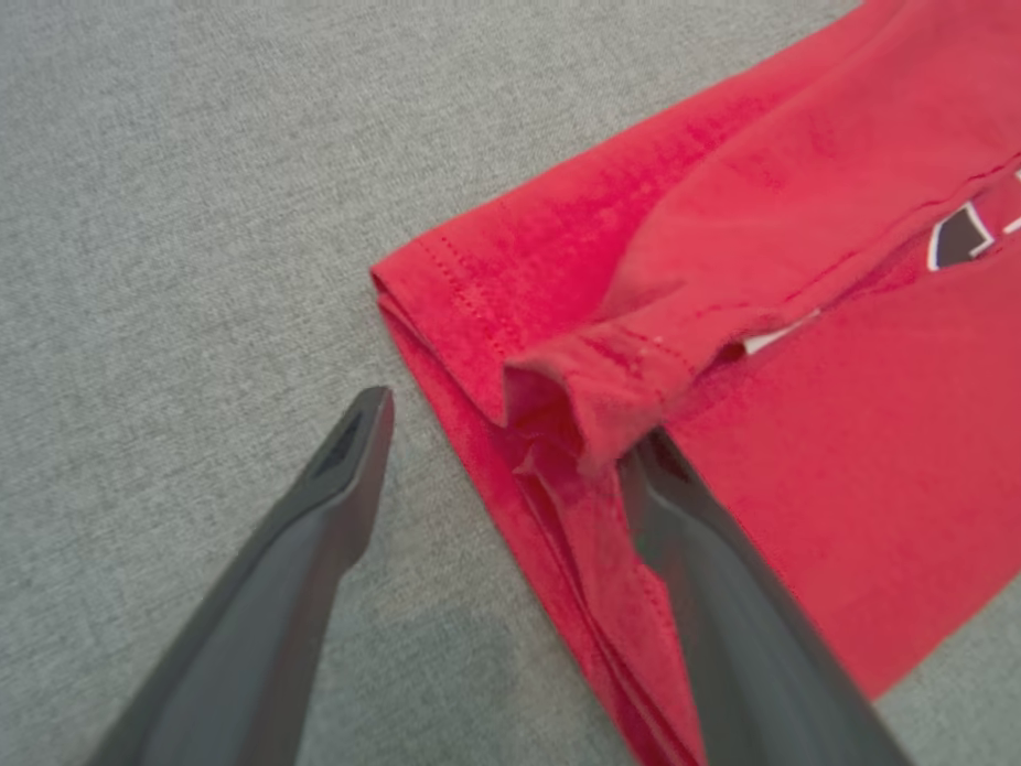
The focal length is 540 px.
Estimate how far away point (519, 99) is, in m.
0.15
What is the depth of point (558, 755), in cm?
10.6
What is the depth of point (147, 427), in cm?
11.7
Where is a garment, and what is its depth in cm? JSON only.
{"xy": [881, 441], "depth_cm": 12.7}
